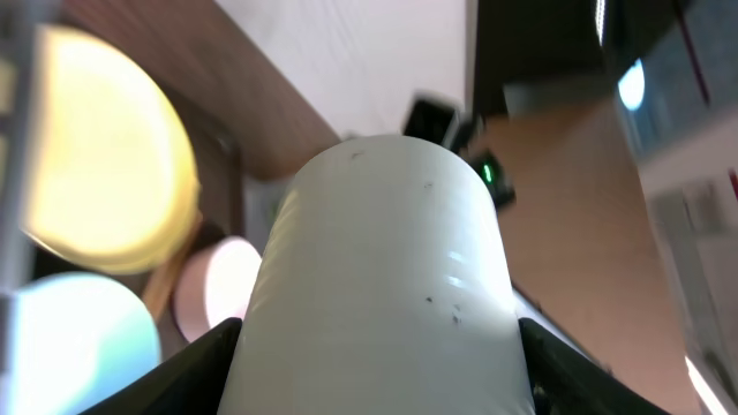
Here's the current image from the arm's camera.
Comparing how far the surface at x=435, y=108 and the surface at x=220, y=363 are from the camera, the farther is the surface at x=435, y=108.
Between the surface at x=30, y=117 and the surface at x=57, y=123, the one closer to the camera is the surface at x=30, y=117.
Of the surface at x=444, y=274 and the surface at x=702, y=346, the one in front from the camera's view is the surface at x=444, y=274.
